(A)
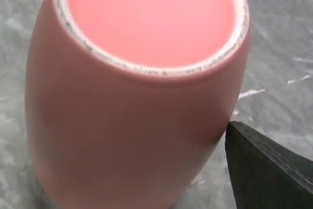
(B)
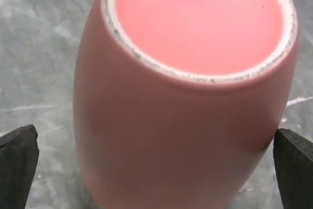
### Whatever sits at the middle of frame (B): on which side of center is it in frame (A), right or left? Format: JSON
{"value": "left"}

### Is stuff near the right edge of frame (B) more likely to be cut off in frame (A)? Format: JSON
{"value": "no"}

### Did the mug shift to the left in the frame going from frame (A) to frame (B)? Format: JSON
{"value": "no"}

